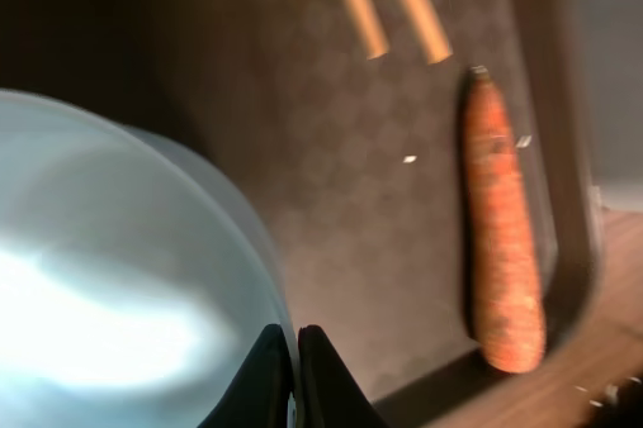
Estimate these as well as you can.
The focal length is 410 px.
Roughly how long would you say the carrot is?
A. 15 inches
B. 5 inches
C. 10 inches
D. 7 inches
B
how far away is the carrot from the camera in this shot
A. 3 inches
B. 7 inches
B
